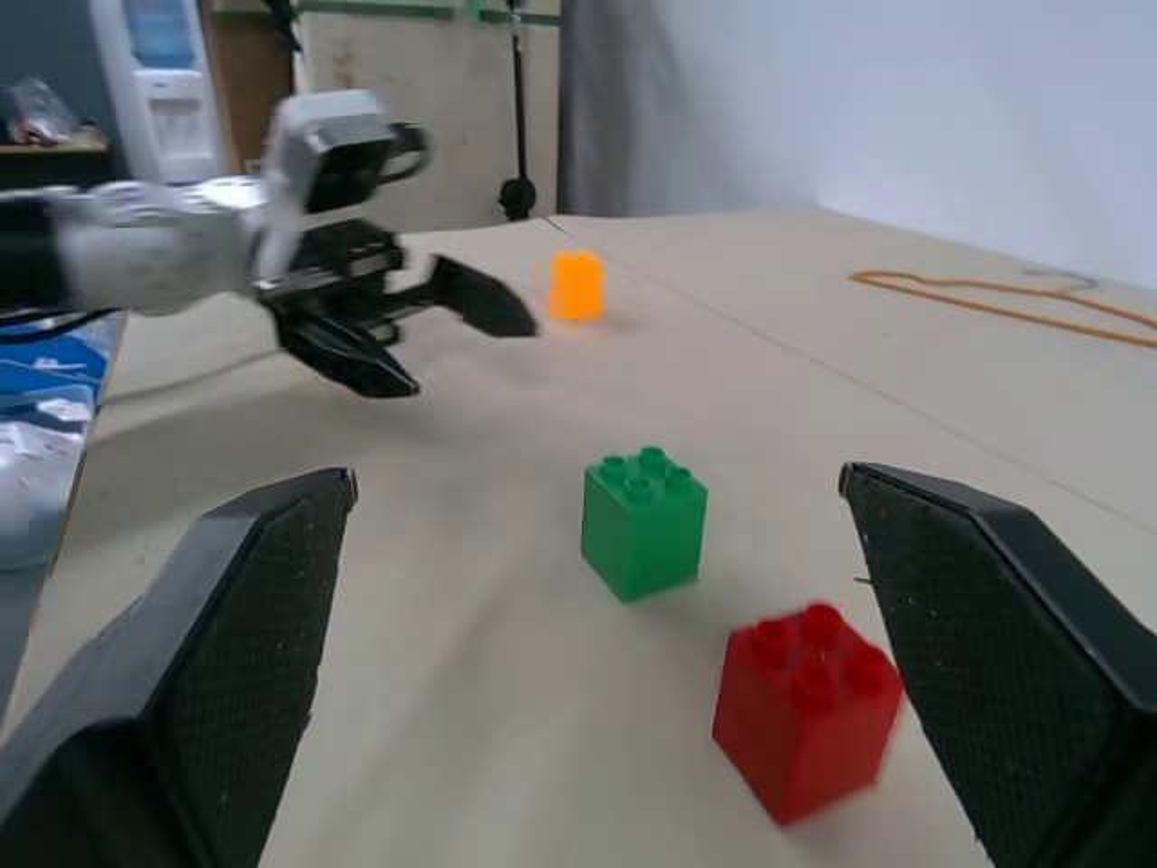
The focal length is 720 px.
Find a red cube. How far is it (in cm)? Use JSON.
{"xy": [808, 695], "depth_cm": 16.0}
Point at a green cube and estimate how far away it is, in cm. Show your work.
Pixel: (644, 505)
Edges: (644, 449), (644, 595)
Apparent span = 595 - 449 = 146 px
Physical span: about 5.1 cm
Distance = focal length * physical span / apparent span = 720 * 5.1 / 146 = 25.2 cm
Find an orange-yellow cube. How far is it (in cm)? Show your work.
Pixel: (575, 272)
Edges: (576, 252), (576, 319)
Apparent span = 319 - 252 = 67 px
Physical span: about 4.6 cm
Distance = focal length * physical span / apparent span = 720 * 4.6 / 67 = 49.4 cm
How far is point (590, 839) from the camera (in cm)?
17.7
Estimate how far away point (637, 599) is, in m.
0.257
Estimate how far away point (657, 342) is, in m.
0.487
